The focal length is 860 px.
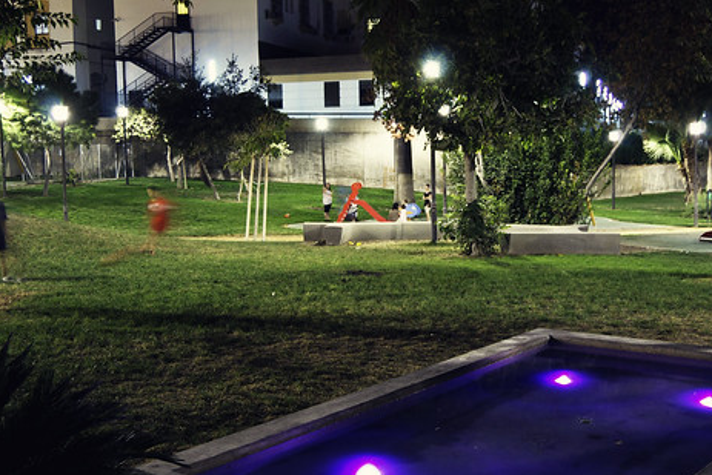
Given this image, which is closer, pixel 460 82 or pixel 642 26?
pixel 460 82

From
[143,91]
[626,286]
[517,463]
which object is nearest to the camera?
[517,463]

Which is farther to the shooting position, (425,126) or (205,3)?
(205,3)

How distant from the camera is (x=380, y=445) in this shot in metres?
6.28

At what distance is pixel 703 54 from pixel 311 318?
22.8m

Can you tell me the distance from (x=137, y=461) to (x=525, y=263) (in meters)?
12.4

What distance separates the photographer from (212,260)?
1644cm

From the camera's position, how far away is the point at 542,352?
910cm

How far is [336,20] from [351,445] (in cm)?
5414

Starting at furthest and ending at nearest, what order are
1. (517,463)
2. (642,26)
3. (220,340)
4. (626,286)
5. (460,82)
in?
(642,26), (460,82), (626,286), (220,340), (517,463)

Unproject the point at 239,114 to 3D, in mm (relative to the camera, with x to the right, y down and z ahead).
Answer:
(-4946, -5204, 36198)

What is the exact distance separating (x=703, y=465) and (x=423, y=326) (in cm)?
441

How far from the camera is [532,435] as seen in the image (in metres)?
6.61

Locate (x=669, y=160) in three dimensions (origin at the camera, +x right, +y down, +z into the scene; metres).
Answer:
(18.39, -4.51, 51.53)

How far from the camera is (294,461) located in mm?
5802

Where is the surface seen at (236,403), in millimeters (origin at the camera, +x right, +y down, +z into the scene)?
(-960, 1328, 6832)

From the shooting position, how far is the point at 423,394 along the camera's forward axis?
728 centimetres

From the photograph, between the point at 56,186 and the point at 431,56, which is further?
the point at 56,186

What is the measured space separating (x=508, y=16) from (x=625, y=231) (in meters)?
11.9

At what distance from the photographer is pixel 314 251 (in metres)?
18.9

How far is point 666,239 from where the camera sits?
2392 centimetres

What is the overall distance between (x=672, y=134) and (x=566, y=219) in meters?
22.8

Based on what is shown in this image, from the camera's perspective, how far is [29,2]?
17.4 m
